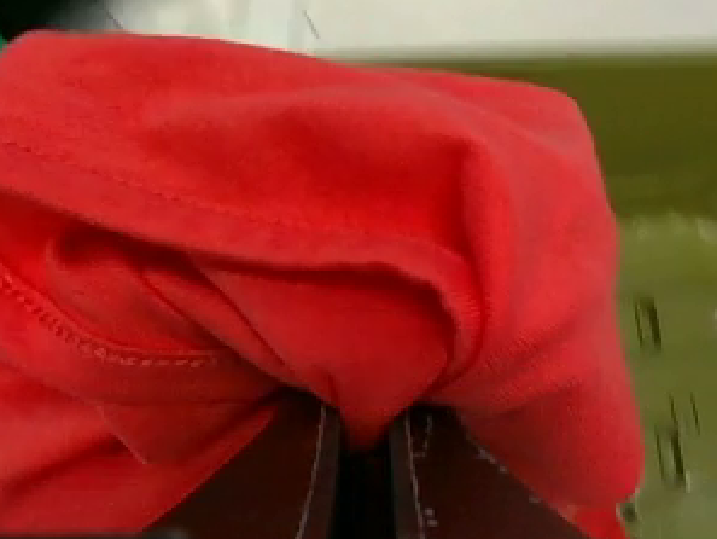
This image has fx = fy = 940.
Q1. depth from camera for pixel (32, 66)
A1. 0.126 m

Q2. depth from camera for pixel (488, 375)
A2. 0.108 m

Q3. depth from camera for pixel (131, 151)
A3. 0.111 m

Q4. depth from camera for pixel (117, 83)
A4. 0.122 m

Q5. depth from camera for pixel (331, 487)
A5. 0.093 m

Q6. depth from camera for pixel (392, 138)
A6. 0.106 m

